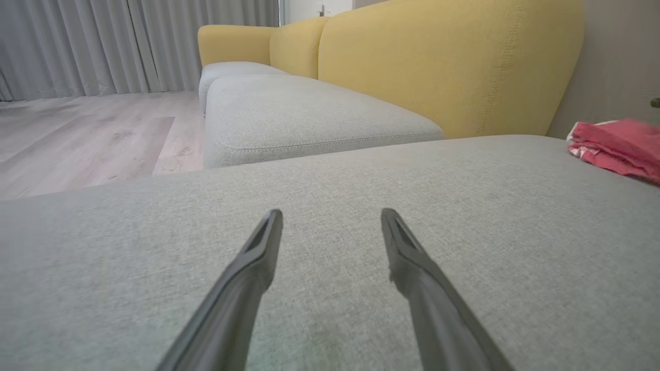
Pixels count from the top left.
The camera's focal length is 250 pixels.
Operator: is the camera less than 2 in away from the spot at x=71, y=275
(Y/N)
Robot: N
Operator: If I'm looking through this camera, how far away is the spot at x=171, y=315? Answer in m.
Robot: 0.108 m
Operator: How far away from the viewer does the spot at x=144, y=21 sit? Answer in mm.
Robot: 2512 mm
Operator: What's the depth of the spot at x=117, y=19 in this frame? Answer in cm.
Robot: 240.8 cm
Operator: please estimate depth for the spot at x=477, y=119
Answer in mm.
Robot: 611 mm
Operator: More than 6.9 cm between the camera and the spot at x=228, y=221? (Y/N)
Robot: Y
